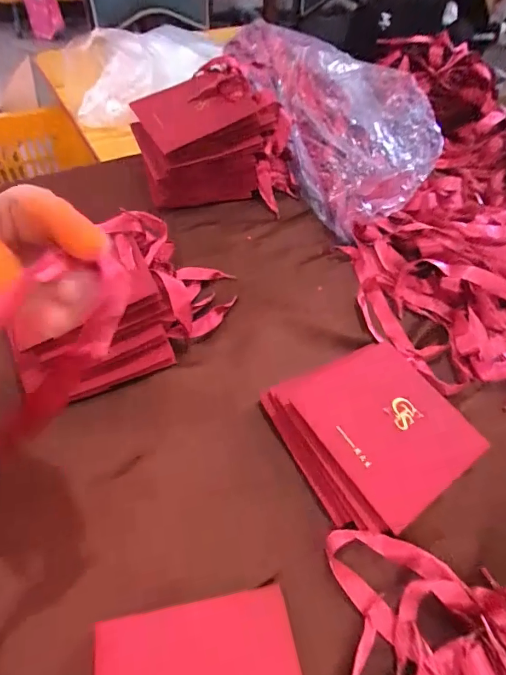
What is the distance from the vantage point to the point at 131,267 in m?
0.41

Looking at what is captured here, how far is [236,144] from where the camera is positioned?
0.54m

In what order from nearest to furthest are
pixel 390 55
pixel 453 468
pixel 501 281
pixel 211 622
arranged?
1. pixel 211 622
2. pixel 453 468
3. pixel 501 281
4. pixel 390 55

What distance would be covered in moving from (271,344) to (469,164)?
1.606 ft

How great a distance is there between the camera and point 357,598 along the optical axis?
32.9cm

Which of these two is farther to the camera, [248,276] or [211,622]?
[248,276]

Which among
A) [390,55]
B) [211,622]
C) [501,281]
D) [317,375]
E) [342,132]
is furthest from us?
[390,55]

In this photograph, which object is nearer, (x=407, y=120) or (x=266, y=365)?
(x=266, y=365)

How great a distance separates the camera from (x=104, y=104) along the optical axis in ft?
2.47

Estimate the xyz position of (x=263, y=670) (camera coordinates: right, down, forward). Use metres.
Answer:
(0.008, 0.235, 0.292)

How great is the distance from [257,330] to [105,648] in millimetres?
314

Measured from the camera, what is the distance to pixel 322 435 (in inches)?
14.41

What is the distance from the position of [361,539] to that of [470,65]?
2.506 feet

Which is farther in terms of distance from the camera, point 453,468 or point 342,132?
point 342,132

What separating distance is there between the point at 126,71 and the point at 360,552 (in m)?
0.86

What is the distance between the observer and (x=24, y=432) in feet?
1.25

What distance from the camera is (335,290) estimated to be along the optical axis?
1.716 ft

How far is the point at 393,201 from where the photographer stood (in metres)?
0.55

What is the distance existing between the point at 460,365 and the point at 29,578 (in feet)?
1.49

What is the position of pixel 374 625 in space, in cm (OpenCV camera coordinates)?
(9.4, 22.4, 32.1)

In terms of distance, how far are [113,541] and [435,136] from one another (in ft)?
2.26

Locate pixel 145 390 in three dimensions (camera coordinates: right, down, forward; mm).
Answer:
(-108, 54, 416)

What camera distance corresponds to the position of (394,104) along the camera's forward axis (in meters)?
0.63
